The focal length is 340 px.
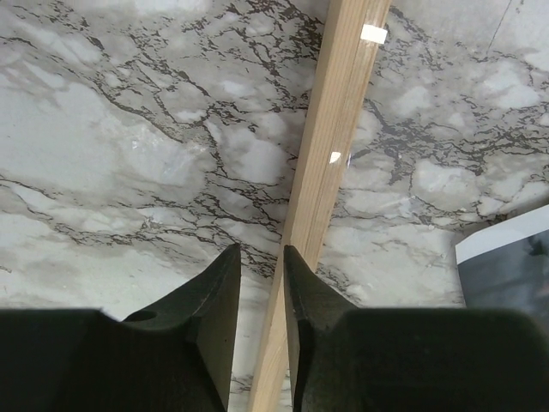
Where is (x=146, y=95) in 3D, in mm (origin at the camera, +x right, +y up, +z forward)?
(-52, 45, 132)

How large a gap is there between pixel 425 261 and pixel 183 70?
15.6 centimetres

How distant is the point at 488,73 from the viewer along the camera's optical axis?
0.445 feet

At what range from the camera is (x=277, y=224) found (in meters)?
0.17

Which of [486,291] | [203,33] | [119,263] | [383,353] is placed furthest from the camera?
[486,291]

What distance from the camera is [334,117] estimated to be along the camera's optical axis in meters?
0.14

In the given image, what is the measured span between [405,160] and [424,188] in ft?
0.06

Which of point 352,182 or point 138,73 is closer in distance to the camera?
point 138,73

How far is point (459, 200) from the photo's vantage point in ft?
0.55

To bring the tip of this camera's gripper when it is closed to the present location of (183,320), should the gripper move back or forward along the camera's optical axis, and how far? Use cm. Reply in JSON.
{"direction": "back", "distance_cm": 7.9}

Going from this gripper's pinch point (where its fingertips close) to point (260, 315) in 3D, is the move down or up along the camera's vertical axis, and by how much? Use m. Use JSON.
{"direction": "down", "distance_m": 0.045}

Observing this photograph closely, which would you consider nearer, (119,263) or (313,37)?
(313,37)

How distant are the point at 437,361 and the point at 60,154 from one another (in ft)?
0.52

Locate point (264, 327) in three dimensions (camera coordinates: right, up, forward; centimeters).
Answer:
(-0.8, -7.3, 20.8)

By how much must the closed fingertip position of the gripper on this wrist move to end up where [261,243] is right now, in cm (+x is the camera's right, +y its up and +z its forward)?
(-0.2, 0.2, 2.5)

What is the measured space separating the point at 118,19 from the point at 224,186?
75mm

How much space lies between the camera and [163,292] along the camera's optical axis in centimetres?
18.8

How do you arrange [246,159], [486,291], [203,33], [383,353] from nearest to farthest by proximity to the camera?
[383,353] → [203,33] → [246,159] → [486,291]

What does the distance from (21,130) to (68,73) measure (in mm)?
34

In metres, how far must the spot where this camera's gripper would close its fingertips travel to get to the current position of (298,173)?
0.04

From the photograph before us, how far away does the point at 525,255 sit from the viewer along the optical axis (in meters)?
0.18

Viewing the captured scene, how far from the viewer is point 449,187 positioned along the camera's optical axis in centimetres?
16.3

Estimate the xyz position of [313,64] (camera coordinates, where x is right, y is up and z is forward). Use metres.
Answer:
(0.014, 0.056, 0.130)

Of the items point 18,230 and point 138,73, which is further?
point 18,230

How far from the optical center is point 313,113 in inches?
5.31

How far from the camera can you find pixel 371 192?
162 millimetres

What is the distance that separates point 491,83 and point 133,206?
16.5 cm
